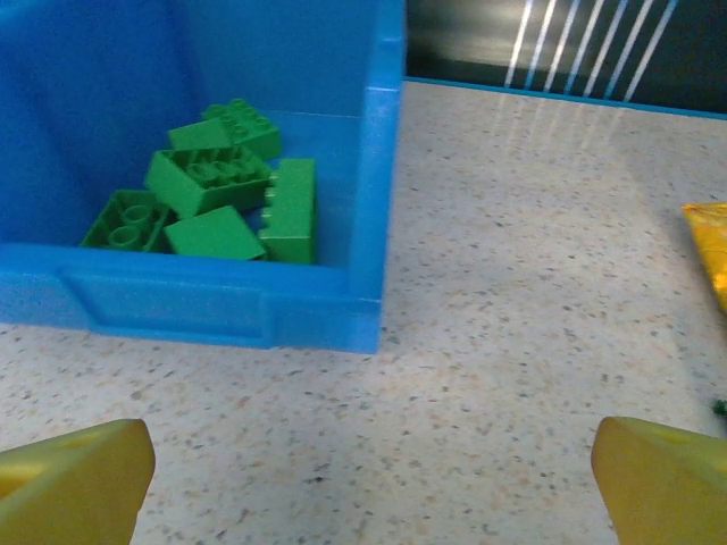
(1) The surface at <705, 486> to the surface at <155, 248>, how far?
Solution: Roughly 20.4 cm in a straight line.
(2) From the camera, how far is the surface at <601, 89>?
Solution: I'd say 40.6 cm.
(3) Can you measure the surface at <534, 241> to the surface at <49, 270>?
Solution: Close to 23.1 cm.
(4) The surface at <63, 48>: less than 28 cm from camera?
Solution: Yes.
(5) What's the camera's distance to the surface at <49, 270>?
Solution: The camera is 15.0 cm from the surface at <49, 270>.
(6) Tell me the distance between the surface at <601, 89> and the surface at <63, 48>.
Solution: roughly 41.7 cm
(7) What's the depth to the surface at <155, 248>?
Solution: Somewhere near 20.1 cm.
(8) Compare the surface at <278, 442> with the surface at <534, 241>: which one is closer to the camera?
Solution: Pretty sure it's the surface at <278, 442>.
